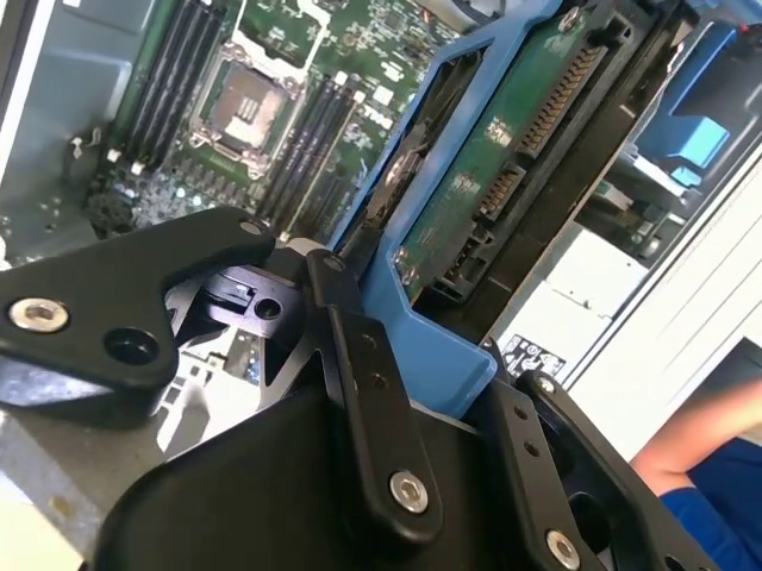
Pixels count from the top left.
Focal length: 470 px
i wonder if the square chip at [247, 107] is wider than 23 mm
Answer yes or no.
Yes
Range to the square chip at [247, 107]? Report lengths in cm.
Roughly 40.8 cm from the viewpoint.
